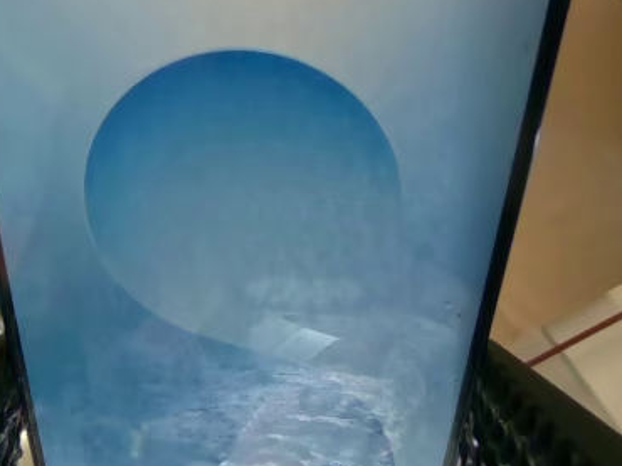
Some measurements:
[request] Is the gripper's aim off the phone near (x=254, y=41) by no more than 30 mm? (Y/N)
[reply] N
